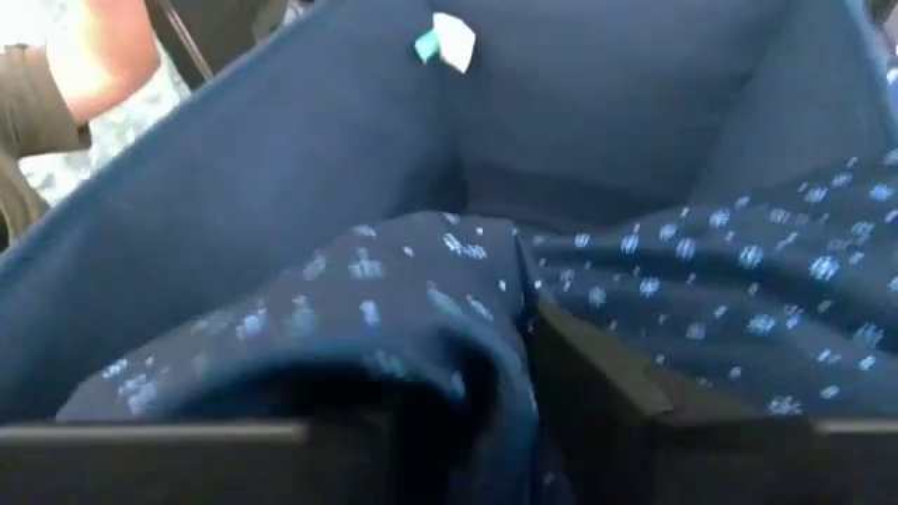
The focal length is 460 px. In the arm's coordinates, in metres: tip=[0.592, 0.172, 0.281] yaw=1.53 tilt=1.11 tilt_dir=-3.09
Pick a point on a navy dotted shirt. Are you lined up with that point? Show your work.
Navy dotted shirt: pixel (463, 330)
Going straight down, the gripper lands at: (492, 329)
Offset right in the image: about -0.002 m
Offset up in the image: about -0.017 m
Image right, in the arm's axes = (cos(yaw), sin(yaw)) = (cos(1.53), sin(1.53)) = (0.041, 0.999)
Image up, in the arm's axes = (-sin(yaw), cos(yaw)) = (-0.999, 0.041)
Move = offset right * image right + offset up * image up = -0.002 * (0.041, 0.999) + (-0.017) * (-0.999, 0.041) = (0.017, -0.003) m
New position = tip + move = (0.592, 0.172) + (0.017, -0.003) = (0.609, 0.169) m
Length of the move = sqrt(0.017^2 + (-0.003)^2) = 0.017 m
Lined up (within 0.02 m)? 0.017 < 0.02, so yes
